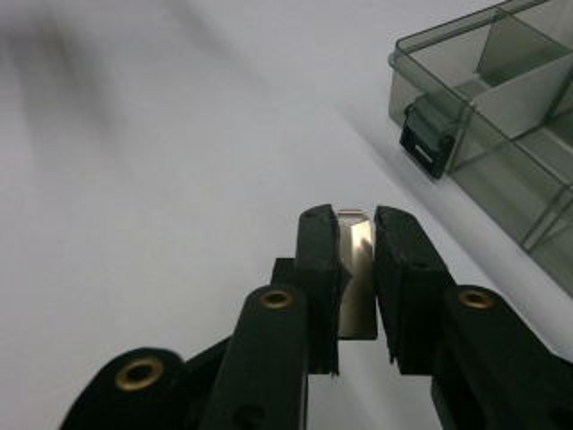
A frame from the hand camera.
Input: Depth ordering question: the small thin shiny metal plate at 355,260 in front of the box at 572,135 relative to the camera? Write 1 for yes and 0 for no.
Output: 1
